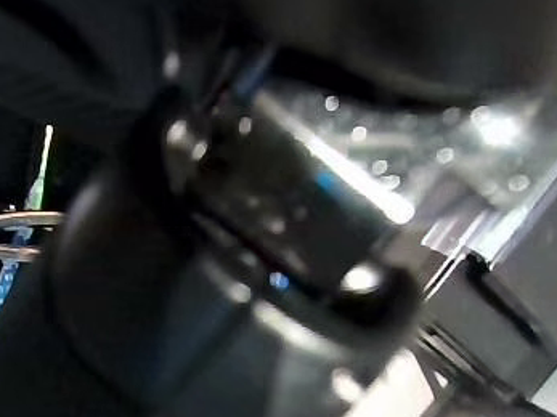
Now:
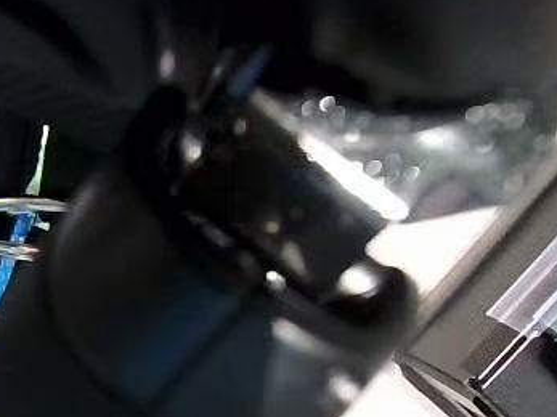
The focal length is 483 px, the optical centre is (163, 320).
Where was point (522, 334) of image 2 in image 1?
[451, 258]
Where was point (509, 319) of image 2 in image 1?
[440, 246]
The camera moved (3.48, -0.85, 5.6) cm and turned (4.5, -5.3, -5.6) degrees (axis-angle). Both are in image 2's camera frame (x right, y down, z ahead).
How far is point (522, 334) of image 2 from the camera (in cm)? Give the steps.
Same point in image 1: (451, 258)
Lens distortion: small
With the camera's turn undone = (451, 258) rotated by (-4.5, 5.3, 5.6) degrees = (517, 326)
Shift in y = 326 − 334 = -8 px, too small to triangulate
Depth ≈ 50.7 cm
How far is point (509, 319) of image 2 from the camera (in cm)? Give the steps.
Same point in image 1: (440, 246)
Lens distortion: small
With the camera's turn undone = (440, 246) rotated by (-4.5, 5.3, 5.6) degrees = (505, 312)
Shift in y = 312 − 319 = -7 px, too small to triangulate
Depth ≈ 52.5 cm
